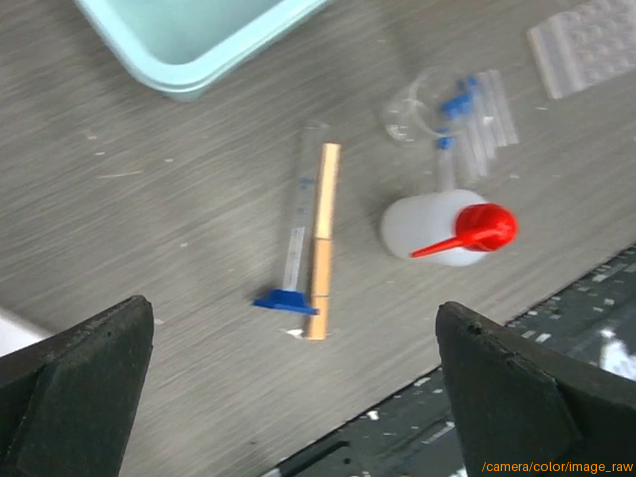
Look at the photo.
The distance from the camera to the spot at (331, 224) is 44.2 cm.
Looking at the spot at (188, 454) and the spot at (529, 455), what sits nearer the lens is the spot at (529, 455).
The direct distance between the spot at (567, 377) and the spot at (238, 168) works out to 36.6 cm.
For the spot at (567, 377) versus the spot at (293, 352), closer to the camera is the spot at (567, 377).
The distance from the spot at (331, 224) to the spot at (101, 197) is 20.0 cm.
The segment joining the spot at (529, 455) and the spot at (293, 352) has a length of 35.8 cm.
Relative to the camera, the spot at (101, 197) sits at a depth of 39.2 cm.
